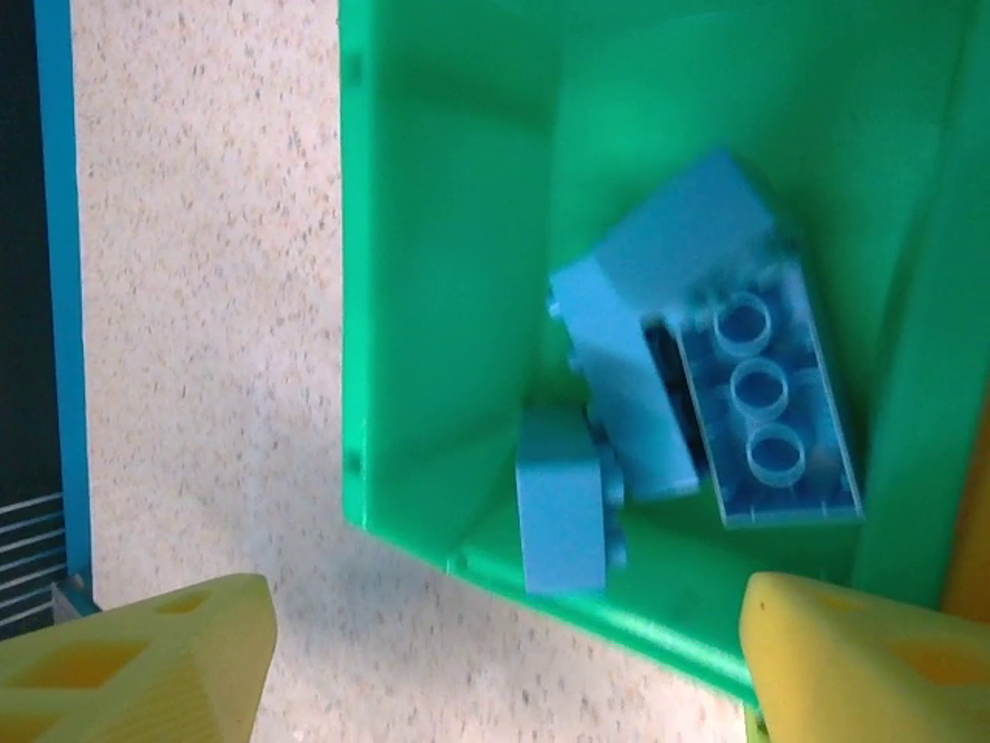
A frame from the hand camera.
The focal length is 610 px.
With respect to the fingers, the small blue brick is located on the right.
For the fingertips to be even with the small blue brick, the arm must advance four centimetres.
